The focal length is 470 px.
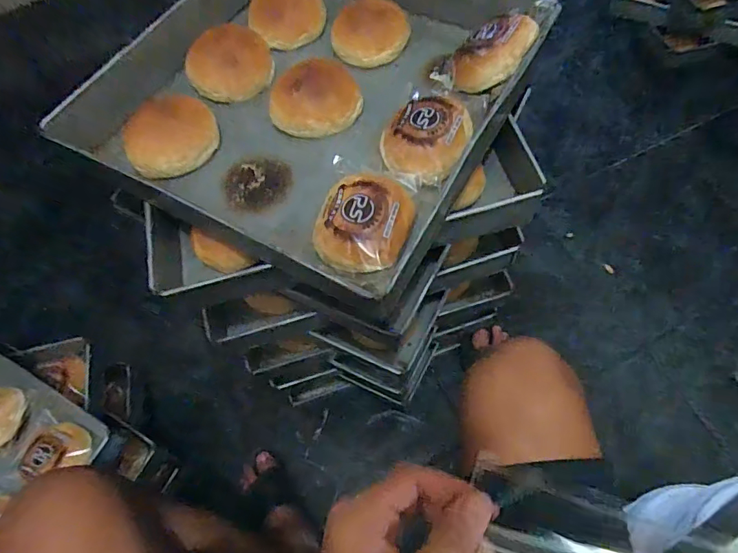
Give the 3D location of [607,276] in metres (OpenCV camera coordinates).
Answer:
(0.512, -0.001, 1.008)

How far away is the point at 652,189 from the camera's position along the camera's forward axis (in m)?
1.115

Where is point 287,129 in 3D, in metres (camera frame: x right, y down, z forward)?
(-0.089, -0.161, 0.518)

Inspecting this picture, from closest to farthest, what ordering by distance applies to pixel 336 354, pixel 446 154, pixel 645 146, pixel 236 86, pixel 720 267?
pixel 446 154 < pixel 236 86 < pixel 336 354 < pixel 720 267 < pixel 645 146

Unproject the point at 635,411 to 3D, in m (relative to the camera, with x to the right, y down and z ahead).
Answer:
(0.517, 0.263, 0.910)

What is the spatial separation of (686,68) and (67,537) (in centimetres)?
158.9

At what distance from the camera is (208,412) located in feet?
3.077

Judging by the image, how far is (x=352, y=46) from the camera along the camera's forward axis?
1.846 ft

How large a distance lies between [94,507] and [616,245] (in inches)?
41.27

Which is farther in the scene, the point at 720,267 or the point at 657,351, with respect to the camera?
the point at 720,267

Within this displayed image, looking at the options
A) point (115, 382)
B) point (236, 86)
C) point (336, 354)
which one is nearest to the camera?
point (236, 86)

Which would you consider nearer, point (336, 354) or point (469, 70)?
point (469, 70)

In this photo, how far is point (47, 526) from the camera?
0.397 m

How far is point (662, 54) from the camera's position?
4.103ft

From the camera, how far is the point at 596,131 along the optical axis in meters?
1.235

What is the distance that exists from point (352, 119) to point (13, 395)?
648 millimetres

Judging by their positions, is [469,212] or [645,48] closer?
[469,212]

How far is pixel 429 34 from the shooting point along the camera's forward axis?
59.0 centimetres

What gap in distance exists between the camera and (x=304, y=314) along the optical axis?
60.1 cm

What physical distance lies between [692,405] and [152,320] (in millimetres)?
1051

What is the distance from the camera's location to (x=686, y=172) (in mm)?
1127

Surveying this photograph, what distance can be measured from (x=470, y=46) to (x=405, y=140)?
0.470ft

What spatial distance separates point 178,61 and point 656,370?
97.8 cm
